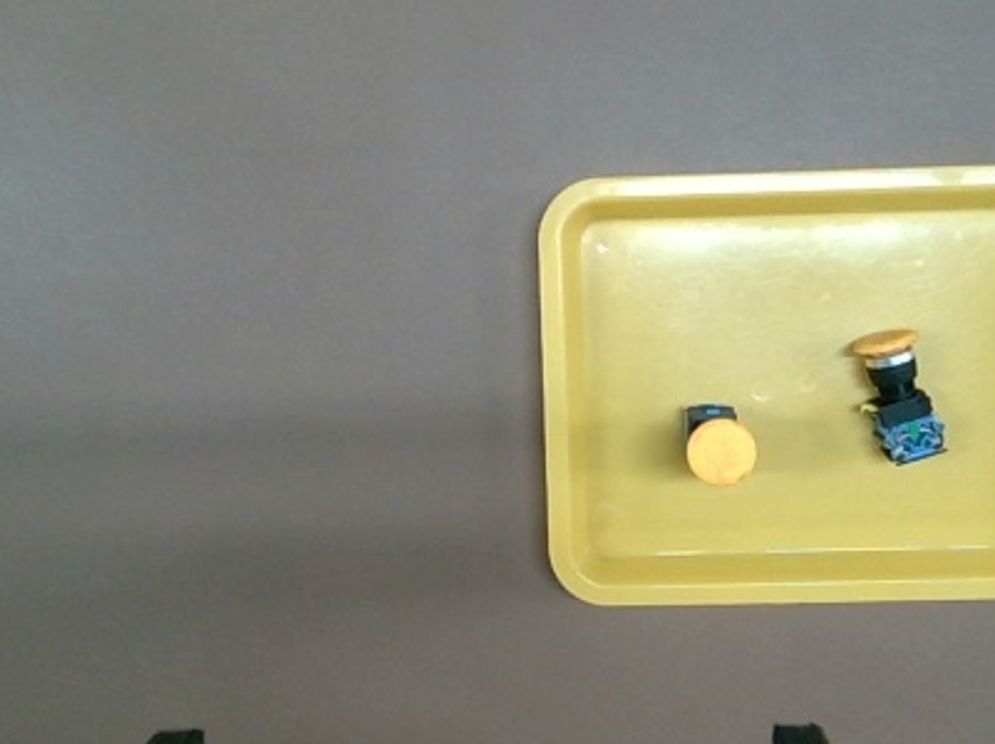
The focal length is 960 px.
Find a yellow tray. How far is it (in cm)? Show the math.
Pixel: (693, 291)
Edge pixels: (818, 175), (830, 601)
Apparent span = √((830 - 818)² + (601 - 175)²) = 426 px
True span ≈ 26.1 cm
Distance = focal length · true span / apparent span = 960 · 26.1 / 426 = 58.8 cm
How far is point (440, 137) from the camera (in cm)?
59.7
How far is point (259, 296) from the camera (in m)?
0.615
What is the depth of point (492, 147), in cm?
59.7
